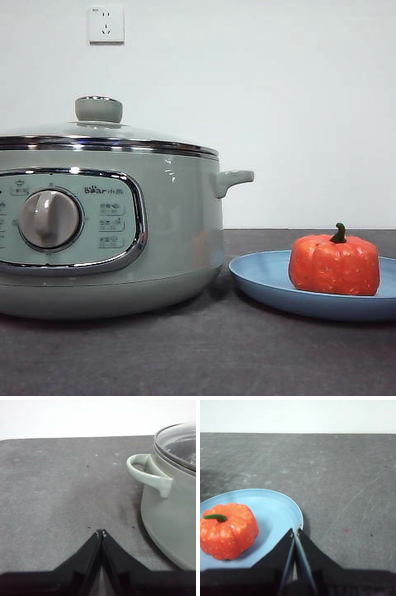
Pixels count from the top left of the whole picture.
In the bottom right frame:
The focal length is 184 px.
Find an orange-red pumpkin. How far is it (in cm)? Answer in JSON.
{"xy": [226, 530], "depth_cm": 22.9}
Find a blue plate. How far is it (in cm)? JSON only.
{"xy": [275, 508], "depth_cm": 33.7}
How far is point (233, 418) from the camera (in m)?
0.784
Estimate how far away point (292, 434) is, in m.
0.735
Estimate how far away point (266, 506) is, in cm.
34.6
